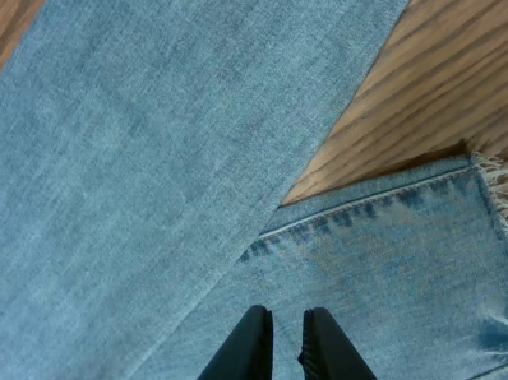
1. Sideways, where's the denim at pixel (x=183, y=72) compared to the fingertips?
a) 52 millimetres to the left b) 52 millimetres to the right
a
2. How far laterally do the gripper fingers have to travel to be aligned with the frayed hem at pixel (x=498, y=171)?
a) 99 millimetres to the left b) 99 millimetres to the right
b
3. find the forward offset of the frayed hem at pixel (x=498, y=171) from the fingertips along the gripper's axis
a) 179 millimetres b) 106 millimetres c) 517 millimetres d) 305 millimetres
b
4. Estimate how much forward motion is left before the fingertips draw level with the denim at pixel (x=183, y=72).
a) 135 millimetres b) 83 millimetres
a
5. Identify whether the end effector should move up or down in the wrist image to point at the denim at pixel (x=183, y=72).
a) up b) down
a
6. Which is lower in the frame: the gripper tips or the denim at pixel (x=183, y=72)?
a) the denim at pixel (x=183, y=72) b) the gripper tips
b
